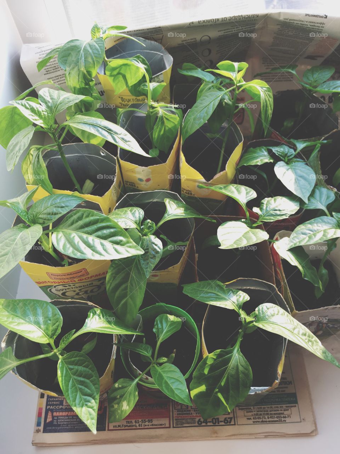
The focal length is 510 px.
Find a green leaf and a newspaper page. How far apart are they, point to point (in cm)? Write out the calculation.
Green leaf: pixel (93, 237), depth ≈ 39.9 cm
Newspaper page: pixel (186, 419), depth ≈ 53.9 cm
Difference in the image plane ≈ 21.1 cm
Depth difference = 53.9 − 39.9 = 14.0 cm
Distance = √(difference in the image plane² + depth difference²) = √(21.1² + 14.0²) = 25.3 cm
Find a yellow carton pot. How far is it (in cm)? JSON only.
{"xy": [82, 171], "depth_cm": 58.0}
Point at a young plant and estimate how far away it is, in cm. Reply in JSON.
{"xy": [142, 265], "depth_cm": 43.4}
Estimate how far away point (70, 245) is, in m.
0.400
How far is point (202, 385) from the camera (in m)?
0.426
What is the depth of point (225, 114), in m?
0.527
